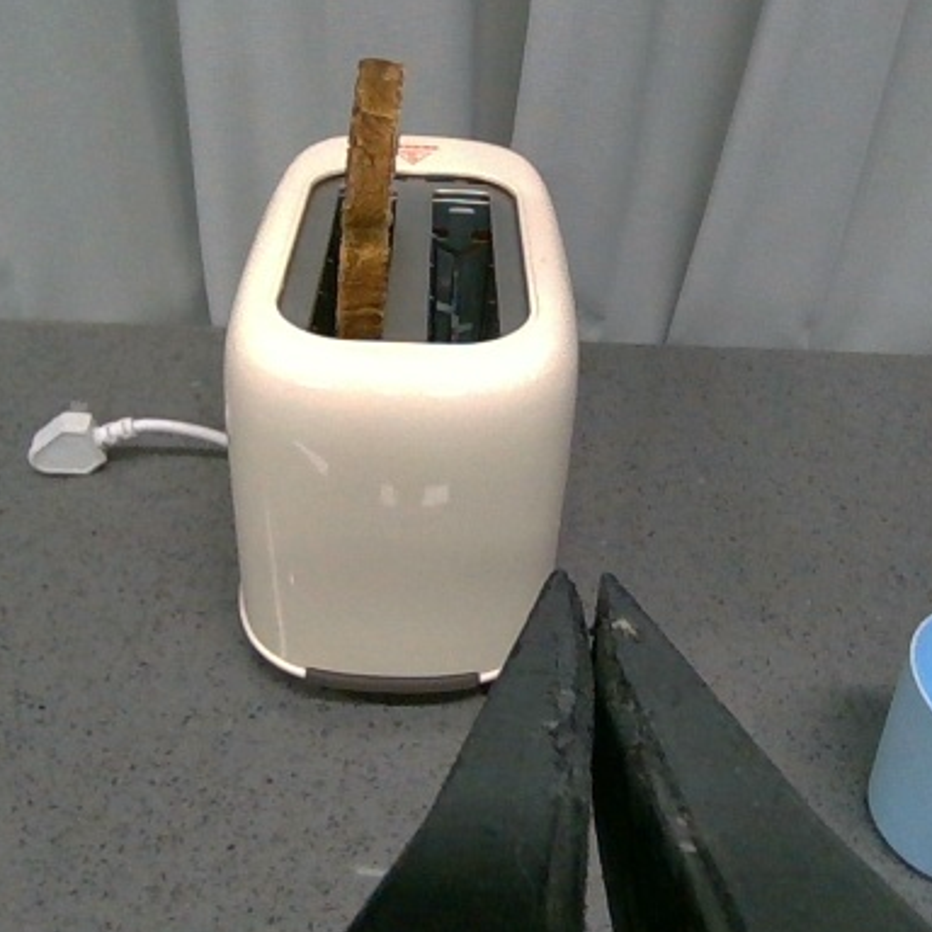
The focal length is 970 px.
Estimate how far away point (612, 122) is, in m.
0.56
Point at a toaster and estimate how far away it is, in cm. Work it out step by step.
Pixel: (406, 467)
Edge pixels: (226, 415), (571, 415)
Size in the image = 571 - 226 = 345 px
True size ≈ 12.0 cm
Depth = focal length * true size / size in the image = 970 * 12.0 / 345 = 33.7 cm
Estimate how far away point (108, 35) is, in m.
0.54
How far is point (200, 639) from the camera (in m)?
0.43
